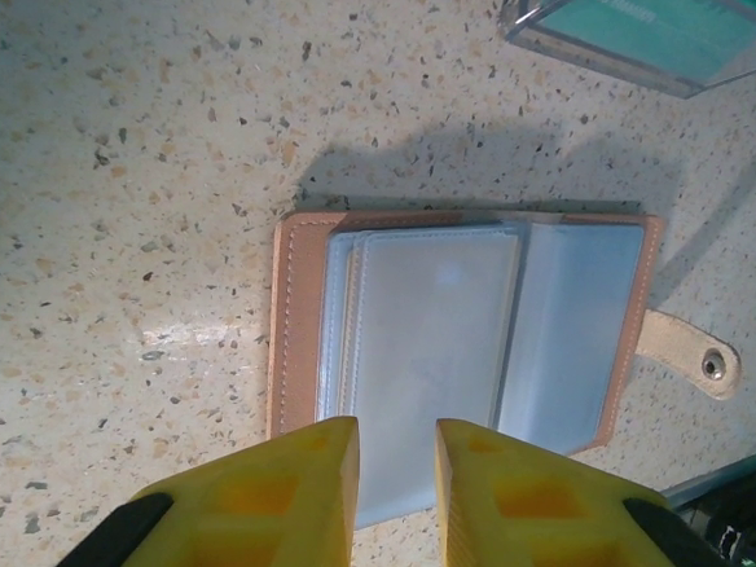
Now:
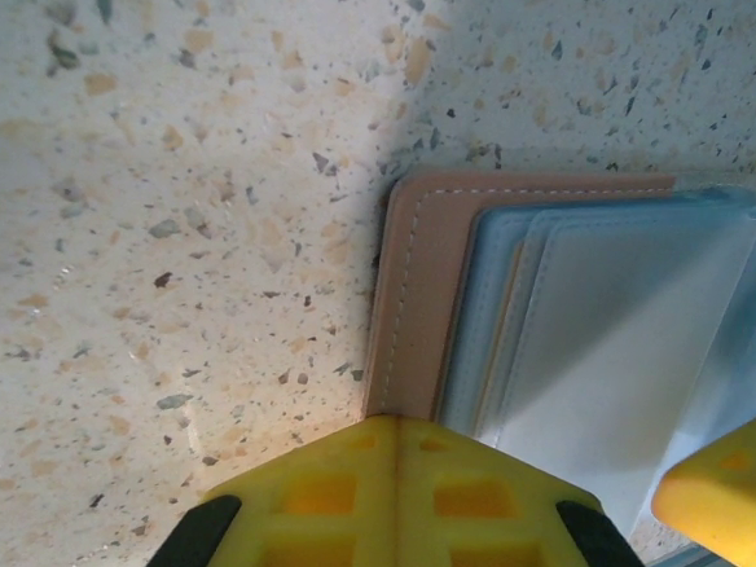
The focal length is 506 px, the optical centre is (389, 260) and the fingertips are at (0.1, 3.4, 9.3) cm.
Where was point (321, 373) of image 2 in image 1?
[246, 341]
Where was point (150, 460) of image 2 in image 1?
[137, 396]
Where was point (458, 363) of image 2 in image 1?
[326, 336]
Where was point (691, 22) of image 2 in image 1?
[462, 121]
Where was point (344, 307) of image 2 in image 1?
[258, 296]
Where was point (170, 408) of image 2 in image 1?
[150, 360]
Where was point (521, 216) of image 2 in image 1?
[350, 235]
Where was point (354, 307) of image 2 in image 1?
[264, 296]
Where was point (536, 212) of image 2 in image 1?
[360, 233]
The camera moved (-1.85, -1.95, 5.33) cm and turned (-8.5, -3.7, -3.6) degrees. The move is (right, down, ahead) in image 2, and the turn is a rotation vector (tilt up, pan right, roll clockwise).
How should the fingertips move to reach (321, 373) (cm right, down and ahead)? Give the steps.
Match in image 1: (246, 341)
Lens distortion: small
Corrected for the turn = (246, 341) rotated by (8.5, 3.7, 3.6) degrees = (280, 257)
Disparity in y = 257 - 373 = -116 px
Pixels from centre = 257 - 260 = -3 px
Depth = (focal length * move down - pixels from centre * move ahead) / disparity = (506 * (-1.95) - (-3) * 5.33) / (-116) = (-986.7 - (-15.99)) / (-116) = -970.71 / (-116) = 8.4 cm
Right of the camera = (x - centre x) * depth / focal length = (321 - 389) * 8.4 / 506 = -1.1 cm
Down from the camera = (y - centre y) * depth / focal length = (373 - 260) * 8.4 / 506 = 1.9 cm
Offset = (right, down, depth) - fingertips = (-1.1, 1.9, 8.4) - (0.1, 3.4, 9.3) = (-1.2, -1.5, -0.9) cm
Would the fingertips close on that exact spot? no
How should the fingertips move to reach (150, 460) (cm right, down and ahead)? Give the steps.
Match in image 1: (137, 396)
Lens distortion: small
Corrected for the turn = (137, 396) rotated by (8.5, 3.7, 3.6) degrees = (177, 301)
Disparity in y = 301 - 460 = -159 px
Pixels from centre = 301 - 260 = 41 px
Depth = (focal length * move down - pixels from centre * move ahead) / disparity = (506 * (-1.95) - 41 * 5.33) / (-159) = (-986.7 - 218.53) / (-159) = -1205.23 / (-159) = 7.6 cm
Right of the camera = (x - centre x) * depth / focal length = (150 - 389) * 7.6 / 506 = -3.6 cm
Down from the camera = (y - centre y) * depth / focal length = (460 - 260) * 7.6 / 506 = 3.0 cm
Offset = (right, down, depth) - fingertips = (-3.6, 3.0, 7.6) - (0.1, 3.4, 9.3) = (-3.7, -0.4, -1.7) cm
Would the fingertips close on that exact spot? maybe
